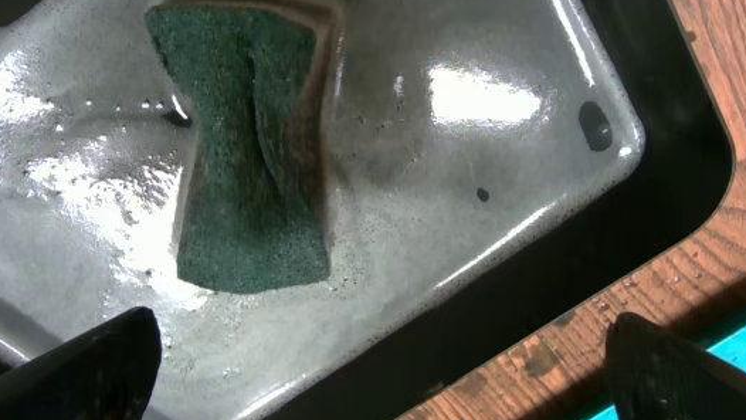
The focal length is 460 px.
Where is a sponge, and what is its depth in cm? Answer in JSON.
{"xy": [244, 56], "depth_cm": 12.6}
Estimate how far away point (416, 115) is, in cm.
16.5
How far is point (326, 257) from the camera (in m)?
0.161
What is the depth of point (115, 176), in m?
0.162
